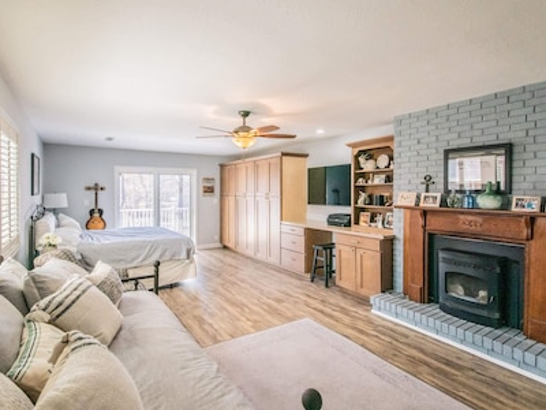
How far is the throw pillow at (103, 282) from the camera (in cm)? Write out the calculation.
Edges: (90, 271), (121, 300)
Real size ≈ 32.0 cm
Size in pixels = sqrt((121 - 90)^2 + (300 - 271)^2) = 42 px
Focal length ≈ 320 px
Distance from the camera = focal length * real size / size in pixels = 320 * 32.0 / 42 = 243.8 cm
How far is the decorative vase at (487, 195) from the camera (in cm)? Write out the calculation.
Edges: (489, 181), (489, 209)
Real size ≈ 27.4 cm
Size in pixels = 209 - 181 = 28 px
Distance from the camera = focal length * real size / size in pixels = 320 * 27.4 / 28 = 313.1 cm
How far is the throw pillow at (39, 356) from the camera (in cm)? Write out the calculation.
Edges: (49, 323), (21, 389)
Real size ≈ 28.3 cm
Size in pixels = sqrt((49 - 21)^2 + (389 - 323)^2) = 72 px
Distance from the camera = focal length * real size / size in pixels = 320 * 28.3 / 72 = 125.8 cm
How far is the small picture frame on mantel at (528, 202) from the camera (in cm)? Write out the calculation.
Edges: (511, 203), (541, 204)
Real size ≈ 27.0 cm
Size in pixels = sqrt((541 - 511)^2 + (204 - 203)^2) = 30 px
Distance from the camera = focal length * real size / size in pixels = 320 * 27.0 / 30 = 288.0 cm
